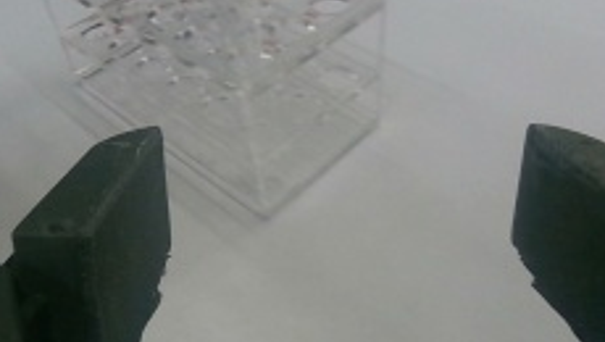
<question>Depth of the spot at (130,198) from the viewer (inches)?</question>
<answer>3.3 in</answer>
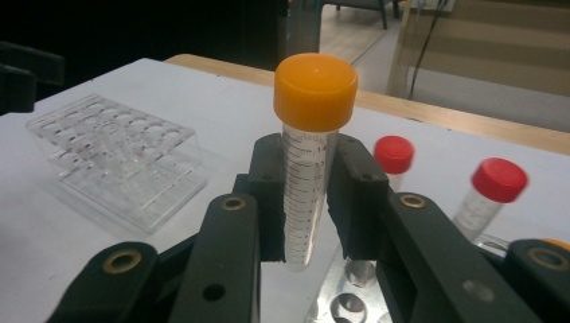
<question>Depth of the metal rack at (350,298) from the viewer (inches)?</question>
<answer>6.0 in</answer>
